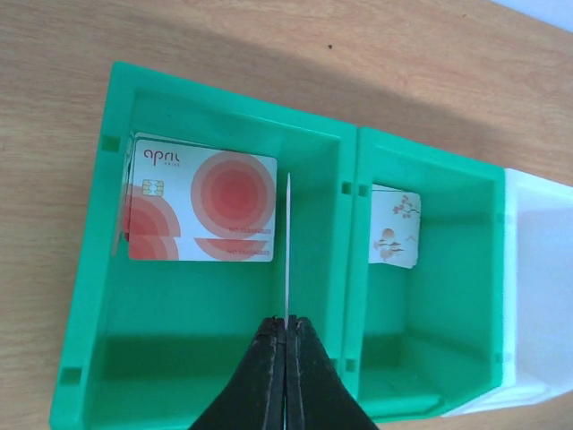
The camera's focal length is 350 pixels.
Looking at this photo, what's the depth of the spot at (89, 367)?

~0.134 meters

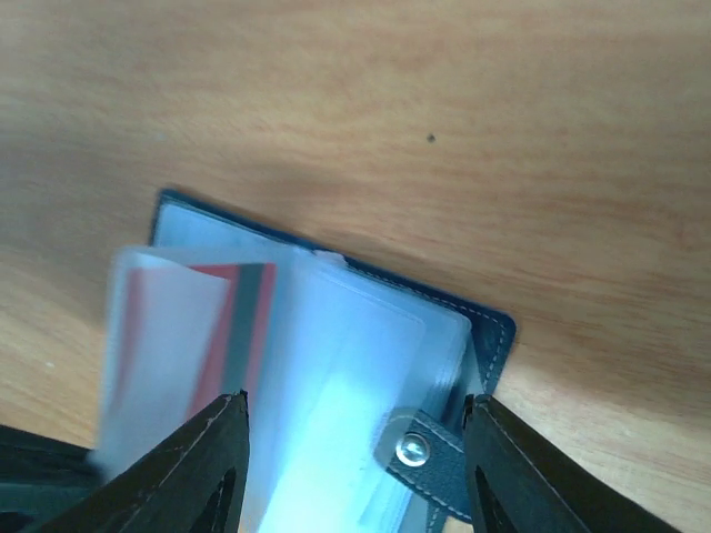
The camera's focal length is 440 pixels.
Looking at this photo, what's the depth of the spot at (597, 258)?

~0.124 meters

